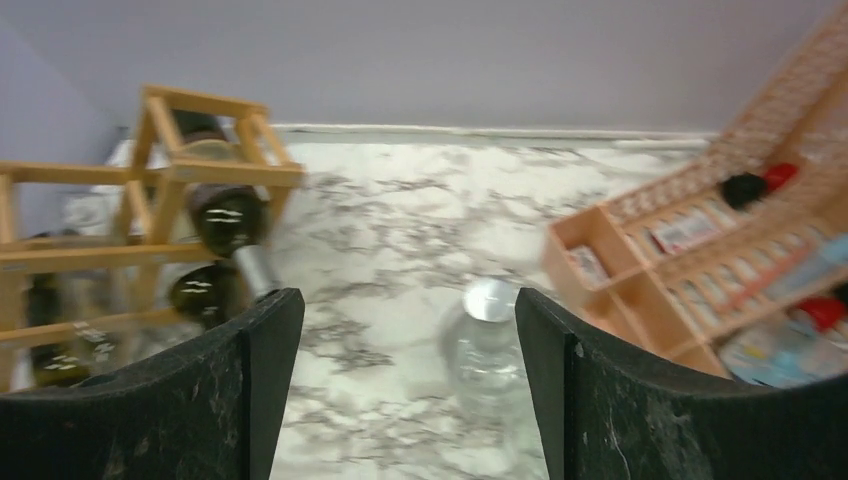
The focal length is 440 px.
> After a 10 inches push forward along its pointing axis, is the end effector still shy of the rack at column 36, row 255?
No.
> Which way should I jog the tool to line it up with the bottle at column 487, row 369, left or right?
Right.
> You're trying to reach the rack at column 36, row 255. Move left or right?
Left.
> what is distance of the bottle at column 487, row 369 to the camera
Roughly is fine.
14 inches.
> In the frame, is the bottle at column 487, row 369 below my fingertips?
Yes.
